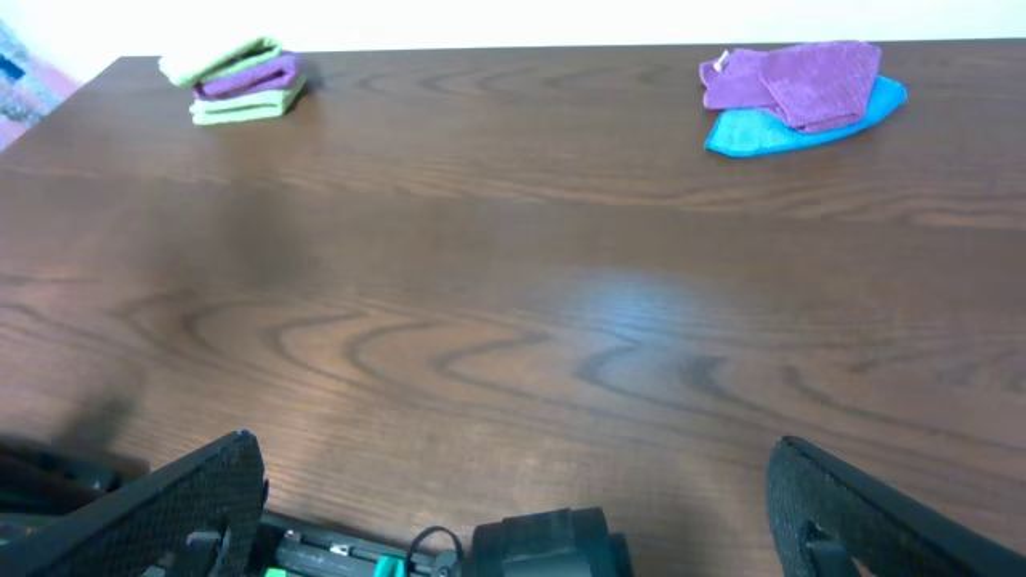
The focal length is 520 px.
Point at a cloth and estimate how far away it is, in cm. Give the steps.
Location: (262, 104)
Opposite edges: (193, 118), (299, 92)
Apparent size = sqrt((299 - 193)**2 + (118 - 92)**2) = 109 px
Real size ~ 17.7 cm
Depth = focal length * real size / apparent size = 520 * 17.7 / 109 = 84.4 cm
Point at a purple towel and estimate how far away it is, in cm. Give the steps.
Location: (273, 74)
Opposite edges: (202, 100), (299, 63)
Apparent size = sqrt((299 - 202)**2 + (100 - 63)**2) = 104 px
Real size ~ 16.0 cm
Depth = focal length * real size / apparent size = 520 * 16.0 / 104 = 80.0 cm
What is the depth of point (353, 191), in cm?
67.1
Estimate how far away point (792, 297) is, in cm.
48.3
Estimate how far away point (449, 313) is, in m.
0.53
